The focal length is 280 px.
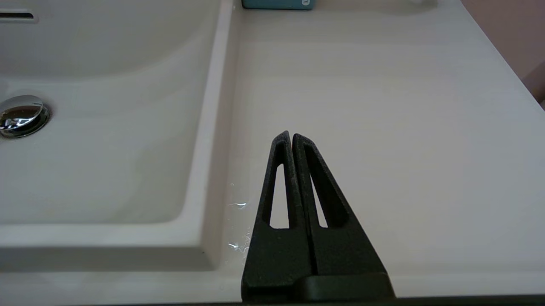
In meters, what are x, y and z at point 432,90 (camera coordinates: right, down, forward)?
(0.205, -0.081, 0.350)

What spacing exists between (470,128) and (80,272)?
1.394 ft

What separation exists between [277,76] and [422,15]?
11.04 inches

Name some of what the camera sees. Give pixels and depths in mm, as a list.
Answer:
- counter (383, 127): 318 mm

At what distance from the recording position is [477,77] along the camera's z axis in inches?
14.24

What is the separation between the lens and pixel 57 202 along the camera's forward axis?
12.20 inches

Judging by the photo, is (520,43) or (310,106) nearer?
(310,106)

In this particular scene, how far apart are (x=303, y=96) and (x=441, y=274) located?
0.233 meters

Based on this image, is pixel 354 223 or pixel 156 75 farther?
pixel 156 75

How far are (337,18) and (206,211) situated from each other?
1.243 feet

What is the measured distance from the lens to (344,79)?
36.0cm

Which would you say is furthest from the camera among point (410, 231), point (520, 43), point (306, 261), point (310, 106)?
point (520, 43)

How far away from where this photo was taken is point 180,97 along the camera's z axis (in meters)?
0.362

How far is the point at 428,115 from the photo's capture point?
0.328 metres

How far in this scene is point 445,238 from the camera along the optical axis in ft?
0.819

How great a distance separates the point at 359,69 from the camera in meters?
0.371

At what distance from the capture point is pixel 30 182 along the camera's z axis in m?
0.326

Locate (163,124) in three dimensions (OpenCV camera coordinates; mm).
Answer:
(-142, -37, 352)
